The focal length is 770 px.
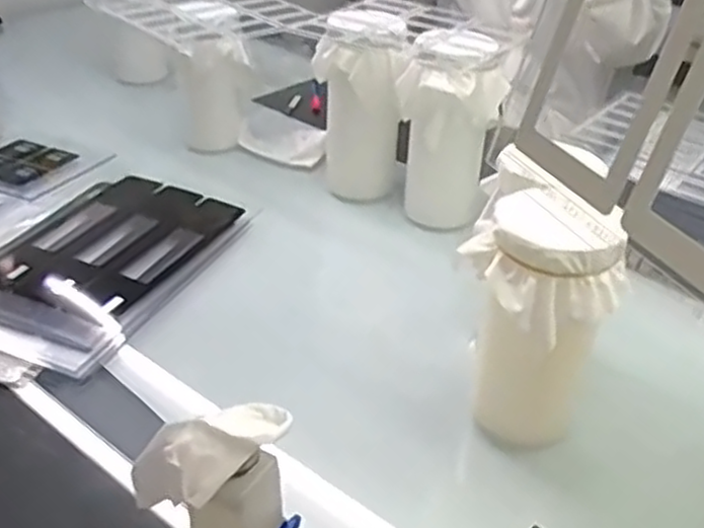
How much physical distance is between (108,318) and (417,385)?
1.894ft

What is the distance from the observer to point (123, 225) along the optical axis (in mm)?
1032

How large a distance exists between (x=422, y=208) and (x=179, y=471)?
0.630 meters

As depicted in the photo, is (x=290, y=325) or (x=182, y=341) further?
(x=290, y=325)

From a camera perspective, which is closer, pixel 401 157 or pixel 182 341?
pixel 182 341

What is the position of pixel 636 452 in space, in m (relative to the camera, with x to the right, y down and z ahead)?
(0.279, 0.185, 0.739)

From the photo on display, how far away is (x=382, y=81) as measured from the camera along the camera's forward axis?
1.010 meters

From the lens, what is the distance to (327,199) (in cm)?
110.5

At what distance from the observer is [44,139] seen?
5.205 feet

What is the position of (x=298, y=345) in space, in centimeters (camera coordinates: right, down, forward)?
(-7.7, 11.7, 111.5)

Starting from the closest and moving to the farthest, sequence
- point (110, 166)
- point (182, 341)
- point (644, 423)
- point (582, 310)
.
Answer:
1. point (582, 310)
2. point (644, 423)
3. point (182, 341)
4. point (110, 166)

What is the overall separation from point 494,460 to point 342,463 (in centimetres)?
55.1

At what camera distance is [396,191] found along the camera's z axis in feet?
3.737

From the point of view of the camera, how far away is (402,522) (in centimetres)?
139.6

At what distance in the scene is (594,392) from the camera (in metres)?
0.733

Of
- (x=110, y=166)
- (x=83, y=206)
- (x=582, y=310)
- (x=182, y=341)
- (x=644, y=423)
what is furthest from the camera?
(x=110, y=166)

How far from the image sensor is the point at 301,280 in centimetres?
106.9

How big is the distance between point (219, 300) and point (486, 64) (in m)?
0.442

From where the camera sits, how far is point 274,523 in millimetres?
621

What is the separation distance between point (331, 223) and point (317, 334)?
0.166 meters

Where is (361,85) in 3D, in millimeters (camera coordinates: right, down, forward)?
(12, -236, 1017)

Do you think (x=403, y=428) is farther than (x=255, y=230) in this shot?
Yes

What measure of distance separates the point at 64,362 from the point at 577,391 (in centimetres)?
52.7
